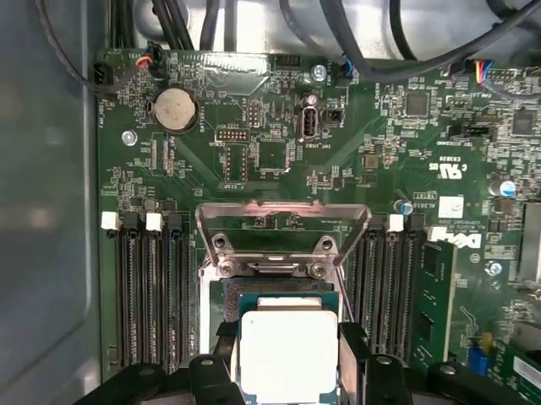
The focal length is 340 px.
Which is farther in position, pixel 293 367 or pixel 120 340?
pixel 120 340

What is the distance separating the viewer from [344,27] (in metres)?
0.123

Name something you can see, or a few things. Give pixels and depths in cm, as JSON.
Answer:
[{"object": "cpu", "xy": [287, 349], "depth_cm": 14.3}]

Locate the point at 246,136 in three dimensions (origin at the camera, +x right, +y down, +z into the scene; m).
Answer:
(-0.012, -0.036, 0.173)

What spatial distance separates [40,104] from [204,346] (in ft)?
0.454

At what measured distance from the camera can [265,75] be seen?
0.560 feet

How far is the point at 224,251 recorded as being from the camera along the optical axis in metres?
0.177

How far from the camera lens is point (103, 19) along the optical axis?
17.3cm

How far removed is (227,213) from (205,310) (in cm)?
5.4

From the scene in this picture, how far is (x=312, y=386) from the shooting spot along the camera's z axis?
0.145 metres

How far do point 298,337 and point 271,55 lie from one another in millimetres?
136

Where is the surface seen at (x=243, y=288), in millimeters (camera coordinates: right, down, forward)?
(-12, 37, 148)

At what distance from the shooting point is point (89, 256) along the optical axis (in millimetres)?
170

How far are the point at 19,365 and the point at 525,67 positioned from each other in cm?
26.9

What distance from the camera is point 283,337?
0.142 metres

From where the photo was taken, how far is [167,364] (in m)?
0.181

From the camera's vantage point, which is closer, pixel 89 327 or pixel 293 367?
pixel 293 367
